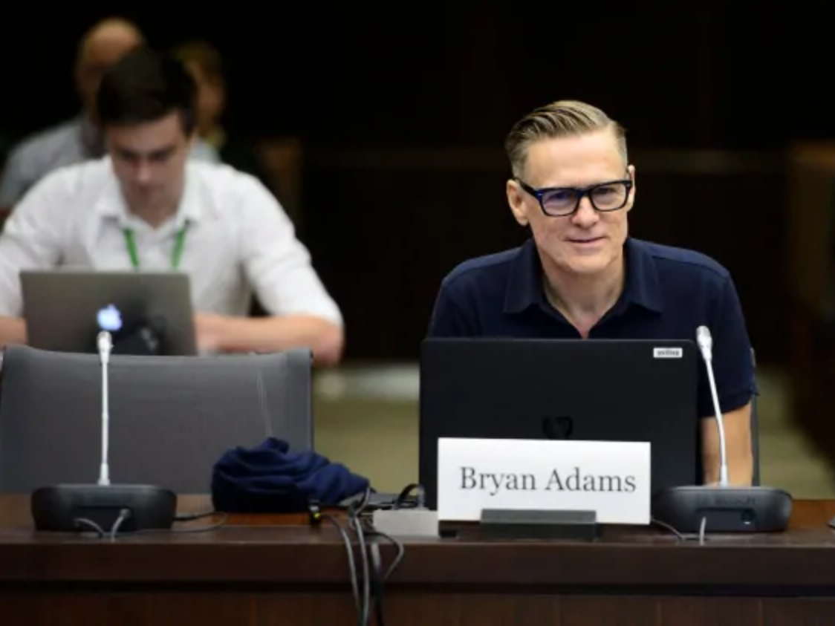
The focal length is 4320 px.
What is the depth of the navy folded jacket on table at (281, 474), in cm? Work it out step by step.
Edges: (211, 482), (370, 482)
Actual size across the line of sight ≈ 24.3 cm
Size in pixels = 370 - 211 = 159 px
Distance from the camera = focal length · actual size / size in pixels = 4320 · 24.3 / 159 = 660.2 cm
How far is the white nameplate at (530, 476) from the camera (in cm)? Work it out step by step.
Edges: (436, 478), (650, 482)
Actual size across the line of sight ≈ 29.3 cm
Size in pixels = √((650 - 436)² + (482 - 478)²) = 214 px
Distance from the camera = focal length · actual size / size in pixels = 4320 · 29.3 / 214 = 591.5 cm
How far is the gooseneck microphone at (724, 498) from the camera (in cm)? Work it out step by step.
Edges: (703, 325), (654, 521)
Actual size across the line of sight ≈ 28.3 cm
Size in pixels = √((703 - 654)² + (521 - 325)²) = 202 px
Distance from the camera = focal length · actual size / size in pixels = 4320 · 28.3 / 202 = 605.2 cm
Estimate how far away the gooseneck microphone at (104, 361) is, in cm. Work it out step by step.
Edges: (103, 330), (103, 486)
Actual size across the line of sight ≈ 23.2 cm
Size in pixels = 486 - 330 = 156 px
Distance from the camera = focal length · actual size / size in pixels = 4320 · 23.2 / 156 = 642.5 cm
